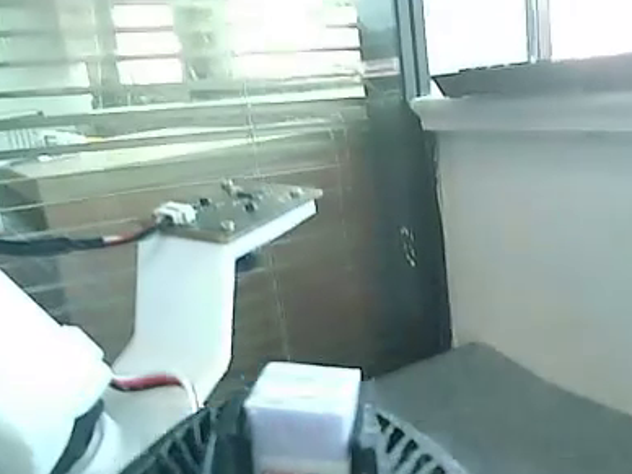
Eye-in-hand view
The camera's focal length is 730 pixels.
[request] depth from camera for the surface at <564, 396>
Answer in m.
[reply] 0.660 m from the camera.
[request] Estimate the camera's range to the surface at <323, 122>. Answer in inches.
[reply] Around 29.8 in.
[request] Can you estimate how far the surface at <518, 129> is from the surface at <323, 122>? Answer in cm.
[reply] roughly 20.6 cm
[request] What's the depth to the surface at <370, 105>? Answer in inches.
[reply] I'd estimate 30.5 in.
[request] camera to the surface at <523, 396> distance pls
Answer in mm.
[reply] Somewhere near 672 mm.
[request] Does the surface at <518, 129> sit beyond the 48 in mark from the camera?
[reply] no
